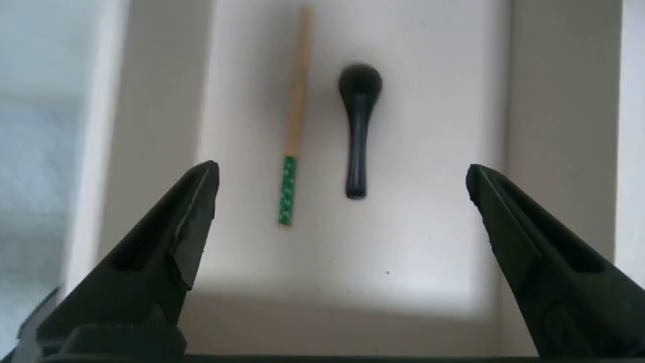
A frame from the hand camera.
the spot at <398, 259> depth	13 in.
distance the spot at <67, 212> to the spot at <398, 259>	29 in.
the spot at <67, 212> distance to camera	28 in.
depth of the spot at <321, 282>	13 in.
